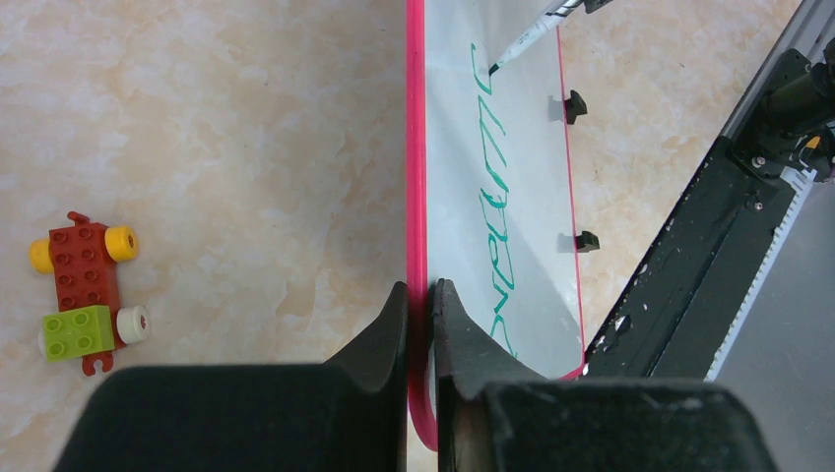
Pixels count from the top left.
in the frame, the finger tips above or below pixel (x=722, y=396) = above
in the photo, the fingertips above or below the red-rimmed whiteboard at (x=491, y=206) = below
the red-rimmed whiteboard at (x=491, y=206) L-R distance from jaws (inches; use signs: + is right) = +1.3
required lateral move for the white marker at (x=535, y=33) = right
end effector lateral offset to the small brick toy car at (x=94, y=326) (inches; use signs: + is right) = -8.9
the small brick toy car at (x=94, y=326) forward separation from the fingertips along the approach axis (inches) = 2.2
